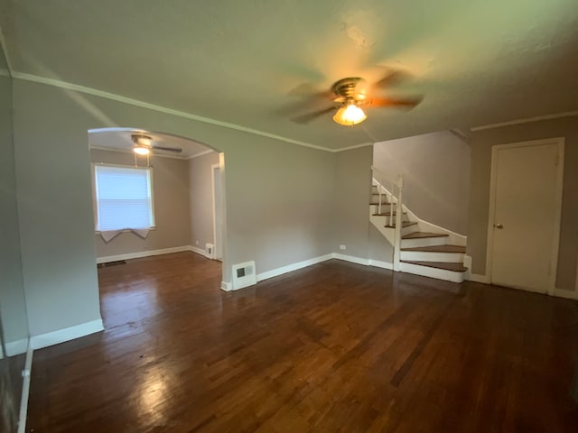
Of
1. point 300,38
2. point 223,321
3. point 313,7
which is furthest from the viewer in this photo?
point 223,321

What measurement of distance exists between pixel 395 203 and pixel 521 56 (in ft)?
12.3

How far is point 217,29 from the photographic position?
155 cm

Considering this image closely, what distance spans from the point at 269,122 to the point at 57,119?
2.26 m

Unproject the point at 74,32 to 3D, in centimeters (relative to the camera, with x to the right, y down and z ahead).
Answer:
(-141, -121, 157)

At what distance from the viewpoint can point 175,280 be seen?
4.10 meters

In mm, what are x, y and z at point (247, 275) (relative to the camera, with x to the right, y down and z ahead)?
(-663, 933, 3764)

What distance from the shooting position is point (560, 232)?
323cm

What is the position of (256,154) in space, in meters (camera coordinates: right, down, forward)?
(-0.52, -1.00, 3.85)

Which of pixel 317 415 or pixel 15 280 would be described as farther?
pixel 15 280

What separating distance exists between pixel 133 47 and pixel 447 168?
5.52 metres

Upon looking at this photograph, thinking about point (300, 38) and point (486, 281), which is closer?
point (300, 38)

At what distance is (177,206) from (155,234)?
2.83ft

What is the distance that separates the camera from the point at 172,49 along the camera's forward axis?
68.6 inches

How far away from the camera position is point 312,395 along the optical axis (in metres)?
1.68

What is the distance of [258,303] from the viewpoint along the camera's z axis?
124 inches

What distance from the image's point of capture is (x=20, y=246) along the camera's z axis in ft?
6.75

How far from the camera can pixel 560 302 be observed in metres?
3.12

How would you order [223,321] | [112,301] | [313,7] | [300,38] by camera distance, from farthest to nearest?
[112,301], [223,321], [300,38], [313,7]

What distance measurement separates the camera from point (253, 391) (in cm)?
172

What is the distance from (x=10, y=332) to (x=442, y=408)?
9.72 feet

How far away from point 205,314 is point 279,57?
9.14ft

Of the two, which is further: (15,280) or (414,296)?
(414,296)
